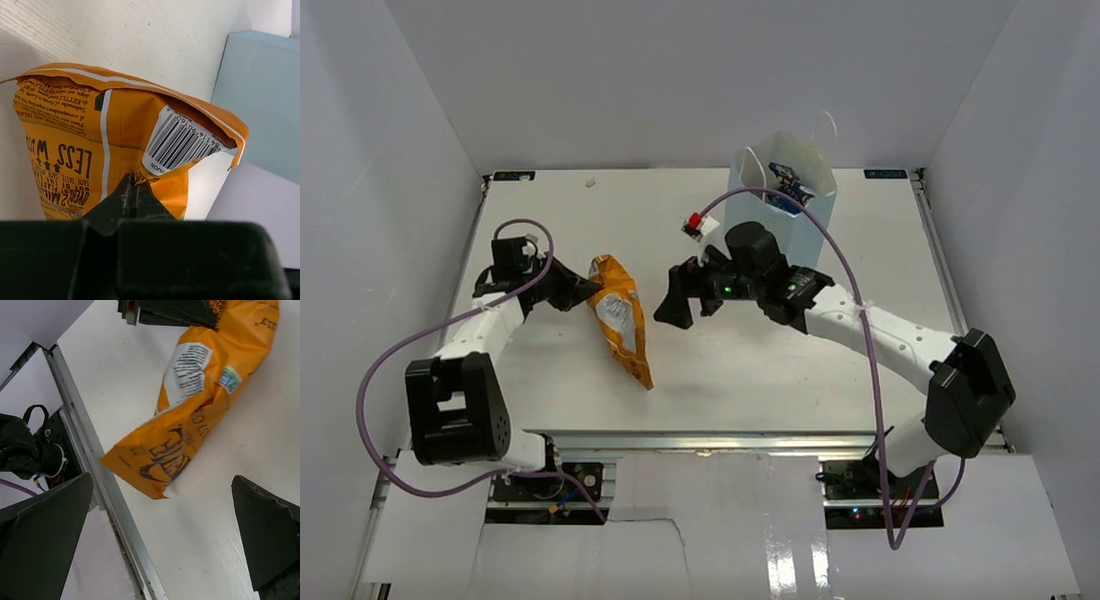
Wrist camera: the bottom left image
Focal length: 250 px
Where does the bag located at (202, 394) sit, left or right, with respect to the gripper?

Right, that's it.

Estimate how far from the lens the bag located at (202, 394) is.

Estimated at 23.1cm.

